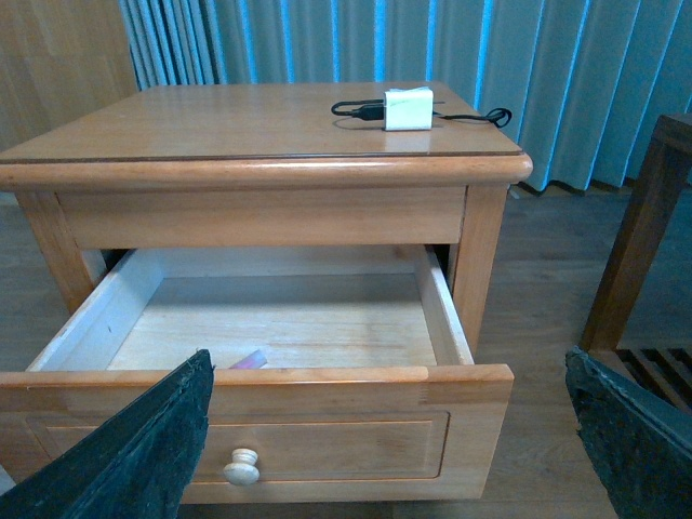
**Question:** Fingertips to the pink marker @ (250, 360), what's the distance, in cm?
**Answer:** approx. 34.5 centimetres

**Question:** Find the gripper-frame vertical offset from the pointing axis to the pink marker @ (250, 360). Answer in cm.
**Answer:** down: 22.3 centimetres

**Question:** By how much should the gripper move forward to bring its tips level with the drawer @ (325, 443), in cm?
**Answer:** approx. 12.5 centimetres

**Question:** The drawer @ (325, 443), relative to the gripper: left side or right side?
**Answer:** left

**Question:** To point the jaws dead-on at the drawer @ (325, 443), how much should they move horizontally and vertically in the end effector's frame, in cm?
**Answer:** left: 2.3 centimetres and down: 19.5 centimetres

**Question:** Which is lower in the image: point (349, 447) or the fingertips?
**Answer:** point (349, 447)

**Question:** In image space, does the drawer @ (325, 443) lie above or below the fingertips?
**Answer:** below

